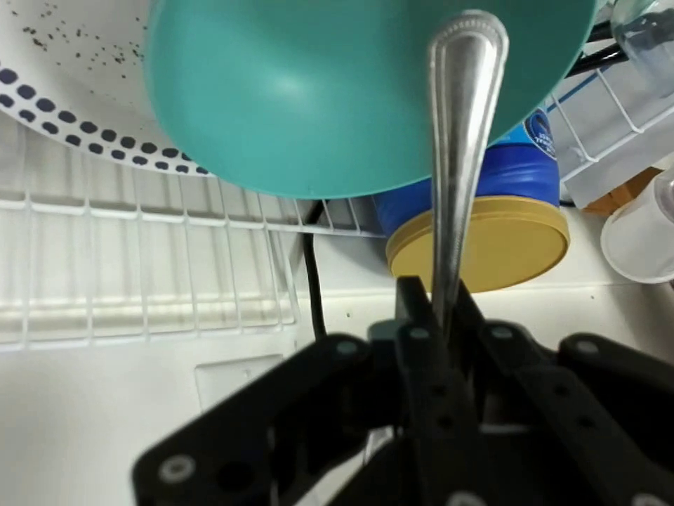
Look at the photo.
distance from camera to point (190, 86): 22 centimeters.
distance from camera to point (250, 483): 9 centimeters.
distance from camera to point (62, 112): 27 centimeters.
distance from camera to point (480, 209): 39 centimeters.
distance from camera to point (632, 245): 52 centimeters.
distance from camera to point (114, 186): 39 centimeters.
